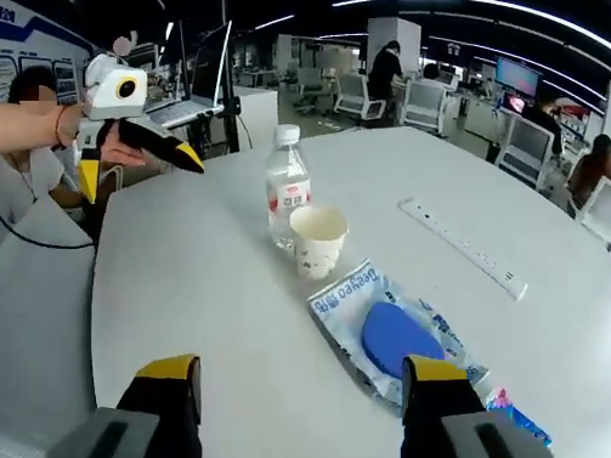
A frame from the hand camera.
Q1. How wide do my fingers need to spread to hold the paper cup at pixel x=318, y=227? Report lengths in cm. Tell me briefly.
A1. It's about 5.6 centimetres across.

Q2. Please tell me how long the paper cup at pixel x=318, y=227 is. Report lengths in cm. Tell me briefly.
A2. close to 9.2 centimetres

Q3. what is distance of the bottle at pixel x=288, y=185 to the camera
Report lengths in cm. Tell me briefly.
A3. That's 31.2 centimetres.

